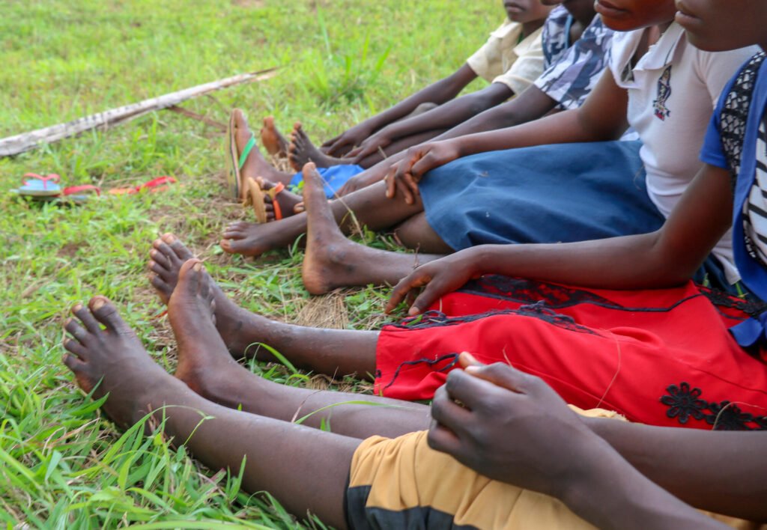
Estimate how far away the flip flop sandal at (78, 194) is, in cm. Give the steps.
Opposite edges: (61, 195), (101, 191)
True size ≈ 17.6 cm
Apparent size = √((101 - 61)² + (195 - 191)²) = 40 px
Focal length ≈ 710 px
Distance from the camera = focal length · true size / apparent size = 710 · 17.6 / 40 = 312.4 cm
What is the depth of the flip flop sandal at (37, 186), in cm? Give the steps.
Opposite edges: (17, 189), (61, 191)
True size ≈ 19.0 cm
Apparent size = √((61 - 17)² + (191 - 189)²) = 44 px
Distance from the camera = focal length · true size / apparent size = 710 · 19.0 / 44 = 306.6 cm
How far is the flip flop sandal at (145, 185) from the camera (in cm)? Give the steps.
Opposite edges: (109, 194), (174, 178)
True size ≈ 30.1 cm
Apparent size = √((174 - 109)² + (194 - 178)²) = 67 px
Distance from the camera = focal length · true size / apparent size = 710 · 30.1 / 67 = 319.0 cm
